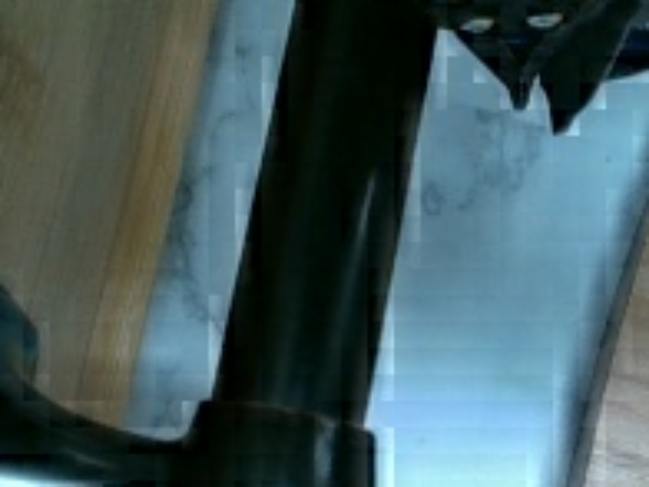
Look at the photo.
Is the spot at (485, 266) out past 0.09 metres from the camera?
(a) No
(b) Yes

(b)

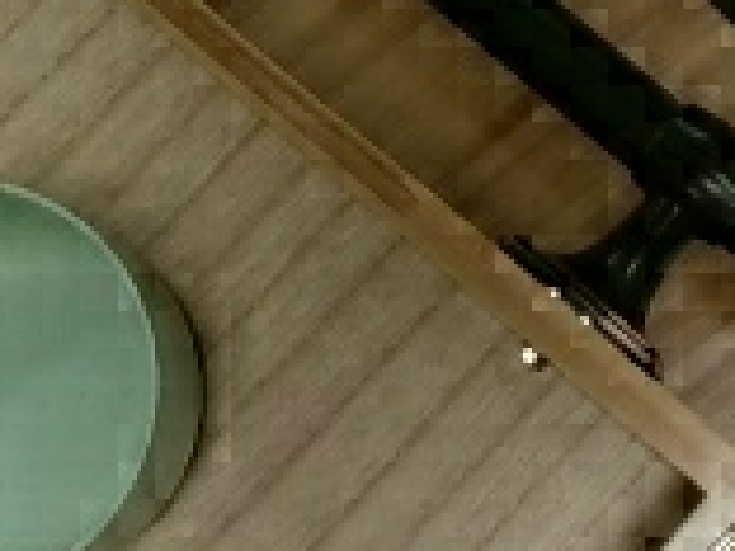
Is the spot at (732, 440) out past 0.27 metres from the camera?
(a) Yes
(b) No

(a)

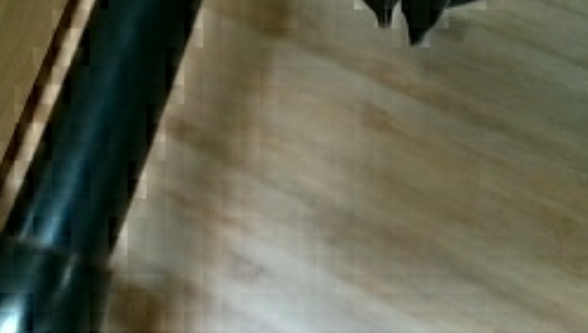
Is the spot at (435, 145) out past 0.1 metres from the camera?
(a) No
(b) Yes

(b)

